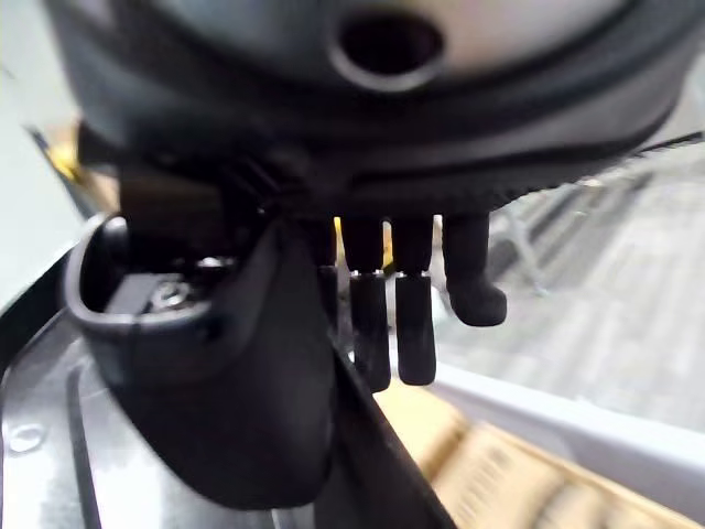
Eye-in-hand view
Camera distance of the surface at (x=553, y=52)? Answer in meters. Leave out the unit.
0.043
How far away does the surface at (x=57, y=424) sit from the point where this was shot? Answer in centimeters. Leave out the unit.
13.0
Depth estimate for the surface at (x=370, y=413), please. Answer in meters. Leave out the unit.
0.076
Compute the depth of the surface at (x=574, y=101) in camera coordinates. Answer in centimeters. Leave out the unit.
4.9
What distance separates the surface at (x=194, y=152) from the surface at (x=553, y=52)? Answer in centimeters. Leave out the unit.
5.2
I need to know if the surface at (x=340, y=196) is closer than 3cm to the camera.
nope
